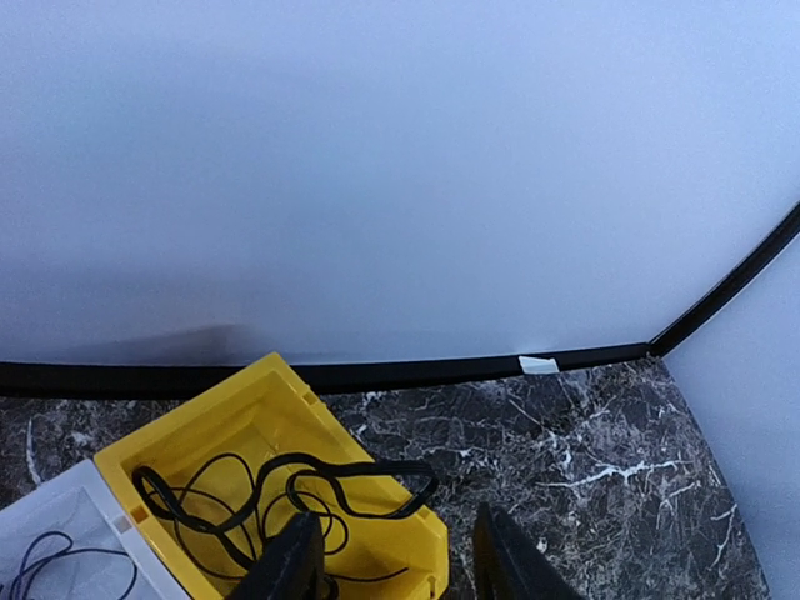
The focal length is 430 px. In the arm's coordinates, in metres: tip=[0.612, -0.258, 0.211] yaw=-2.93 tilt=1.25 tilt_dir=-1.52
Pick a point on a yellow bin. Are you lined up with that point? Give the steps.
Yellow bin: pixel (263, 413)
Where the gripper would land if lowered vertically: (263, 593)
Gap right in the picture ≈ -0.022 m
Gap up in the picture ≈ 0.108 m
Picture right, in the arm's axes = (cos(yaw), sin(yaw)) = (cos(-2.93), sin(-2.93)) = (-0.978, -0.210)
Picture up, in the arm's axes = (-sin(yaw), cos(yaw)) = (0.210, -0.978)
Move = gap right * picture right + gap up * picture up = -0.022 * (-0.978, -0.210) + 0.108 * (0.210, -0.978) = (0.044, -0.101) m
New position = tip + move = (0.612, -0.258) + (0.044, -0.101) = (0.656, -0.359) m
Distance to move = sqrt(0.044^2 + (-0.101)^2) = 0.110 m
Lined up (within 0.02 m)? 0.110 >= 0.02, so no
